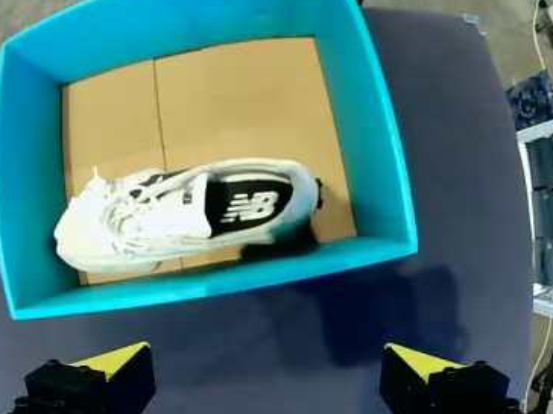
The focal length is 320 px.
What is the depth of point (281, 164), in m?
0.26
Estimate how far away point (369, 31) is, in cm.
37.0
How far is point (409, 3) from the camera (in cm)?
115.6
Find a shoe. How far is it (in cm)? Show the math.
Position in the image: (148, 217)
Edge pixels: (182, 170), (190, 253)
Size in the image = √((190 - 182)² + (253 - 170)²) = 83 px
Actual size ≈ 7.2 cm
Distance from the camera = focal length · actual size / size in the image = 320 · 7.2 / 83 = 27.8 cm
